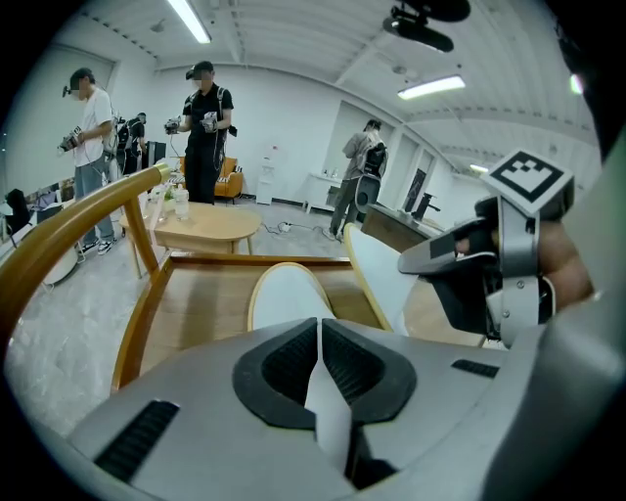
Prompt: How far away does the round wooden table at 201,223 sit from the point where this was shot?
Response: Around 2.3 feet

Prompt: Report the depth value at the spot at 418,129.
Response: Around 8.7 feet

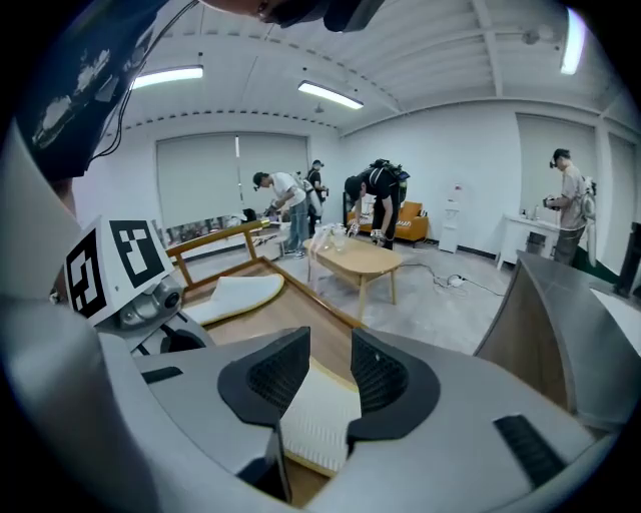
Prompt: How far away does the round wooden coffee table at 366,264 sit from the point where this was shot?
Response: Around 3.2 feet

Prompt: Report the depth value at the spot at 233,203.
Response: Around 9.6 feet

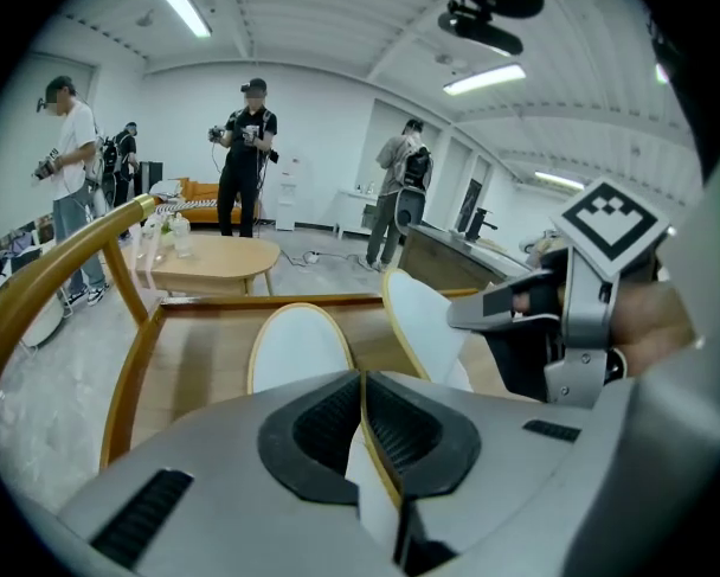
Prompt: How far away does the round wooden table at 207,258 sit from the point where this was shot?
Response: Around 2.2 feet

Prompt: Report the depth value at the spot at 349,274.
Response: Around 6.2 feet

